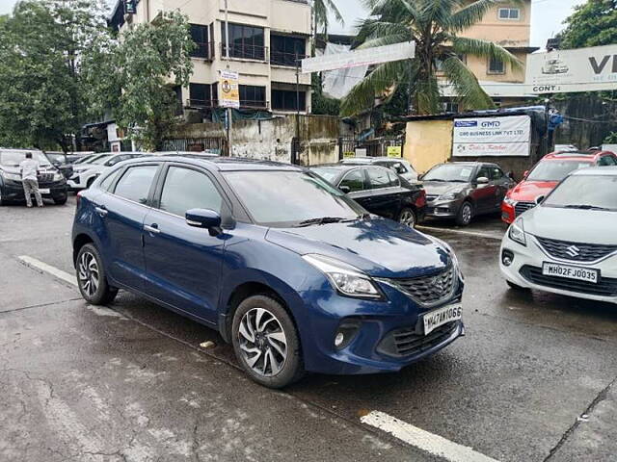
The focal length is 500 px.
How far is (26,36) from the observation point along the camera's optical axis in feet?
86.6

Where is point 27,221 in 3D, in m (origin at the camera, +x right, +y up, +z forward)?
(-6.64, 0.22, 11.82)

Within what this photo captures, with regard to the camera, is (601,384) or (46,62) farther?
(46,62)

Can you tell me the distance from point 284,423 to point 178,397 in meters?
0.82

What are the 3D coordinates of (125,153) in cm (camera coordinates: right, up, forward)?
(-642, 273, 1756)

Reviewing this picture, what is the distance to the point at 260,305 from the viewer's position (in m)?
3.56

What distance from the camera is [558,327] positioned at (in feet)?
16.3

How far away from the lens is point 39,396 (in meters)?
3.46

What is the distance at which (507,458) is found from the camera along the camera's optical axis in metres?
2.79

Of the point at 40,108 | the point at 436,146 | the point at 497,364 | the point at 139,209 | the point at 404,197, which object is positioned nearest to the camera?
the point at 497,364

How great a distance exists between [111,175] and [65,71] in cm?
2504

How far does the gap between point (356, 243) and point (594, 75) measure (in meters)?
22.7

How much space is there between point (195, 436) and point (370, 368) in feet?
3.83

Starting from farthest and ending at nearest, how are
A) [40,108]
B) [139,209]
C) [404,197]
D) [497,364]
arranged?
[40,108] → [404,197] → [139,209] → [497,364]

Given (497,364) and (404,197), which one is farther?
(404,197)

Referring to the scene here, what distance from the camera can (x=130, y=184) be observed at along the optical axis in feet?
16.8

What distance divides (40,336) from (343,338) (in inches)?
119

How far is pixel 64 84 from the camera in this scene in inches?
1042

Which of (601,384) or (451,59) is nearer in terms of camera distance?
(601,384)

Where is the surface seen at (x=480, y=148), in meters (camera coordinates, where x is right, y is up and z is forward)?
(5.86, 2.81, 17.02)

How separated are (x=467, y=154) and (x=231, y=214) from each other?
1498 centimetres

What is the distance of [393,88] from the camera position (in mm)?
23547

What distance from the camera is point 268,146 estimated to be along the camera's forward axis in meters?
19.4
